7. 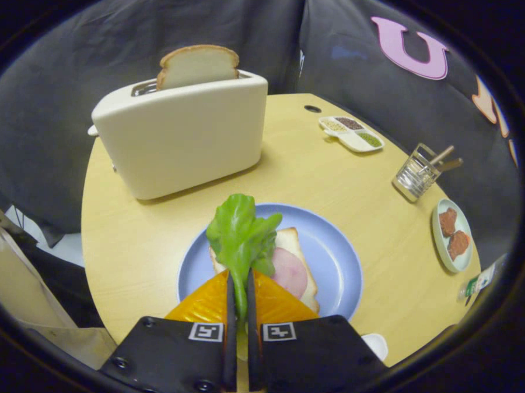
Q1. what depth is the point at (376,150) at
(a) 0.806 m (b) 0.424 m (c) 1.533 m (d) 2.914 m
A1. b

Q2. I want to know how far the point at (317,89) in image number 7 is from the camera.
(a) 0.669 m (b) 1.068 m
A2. a

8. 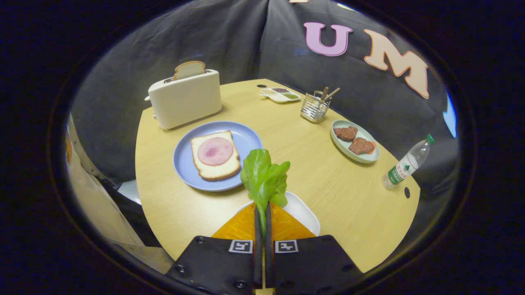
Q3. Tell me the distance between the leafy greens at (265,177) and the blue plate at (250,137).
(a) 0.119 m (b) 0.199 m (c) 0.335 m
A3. b

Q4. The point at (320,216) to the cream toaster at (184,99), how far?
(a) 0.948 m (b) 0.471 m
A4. b

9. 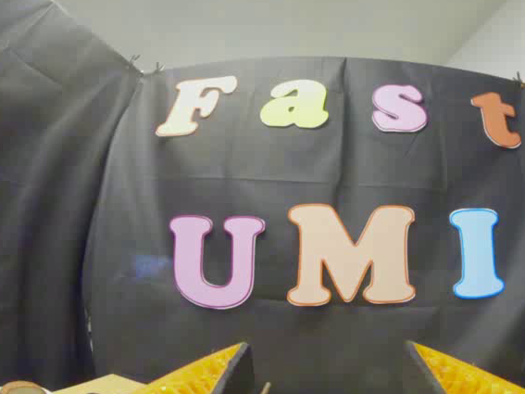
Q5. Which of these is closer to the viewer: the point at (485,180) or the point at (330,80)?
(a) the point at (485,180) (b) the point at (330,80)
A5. a

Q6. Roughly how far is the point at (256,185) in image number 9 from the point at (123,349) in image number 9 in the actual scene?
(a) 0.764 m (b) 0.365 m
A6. a

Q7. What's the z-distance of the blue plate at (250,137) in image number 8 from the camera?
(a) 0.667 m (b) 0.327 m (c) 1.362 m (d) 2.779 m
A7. b

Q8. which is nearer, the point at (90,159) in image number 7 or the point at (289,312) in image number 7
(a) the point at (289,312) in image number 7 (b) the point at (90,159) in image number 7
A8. a

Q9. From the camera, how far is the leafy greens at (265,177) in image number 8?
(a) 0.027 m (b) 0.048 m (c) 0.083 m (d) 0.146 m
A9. d

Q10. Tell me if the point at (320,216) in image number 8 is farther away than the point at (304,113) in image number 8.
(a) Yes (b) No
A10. b

